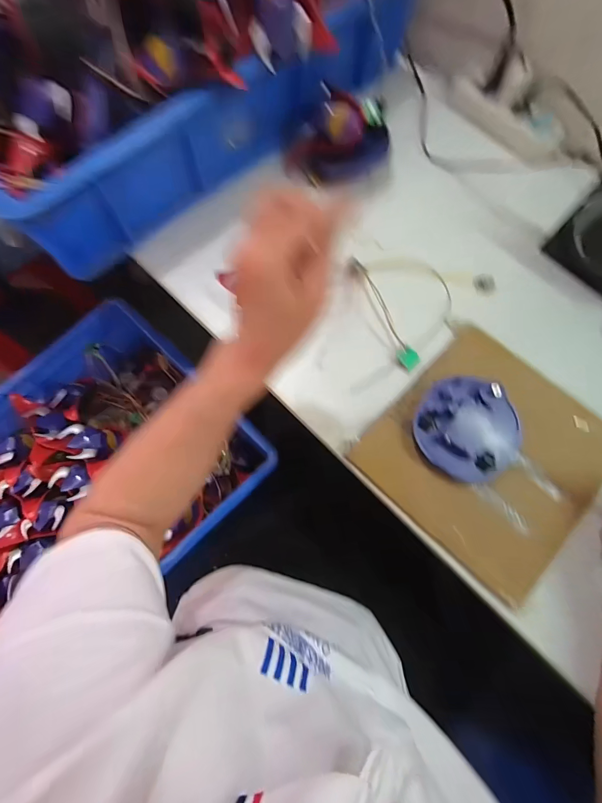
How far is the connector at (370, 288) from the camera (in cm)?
42.7
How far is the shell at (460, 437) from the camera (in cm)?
37.6
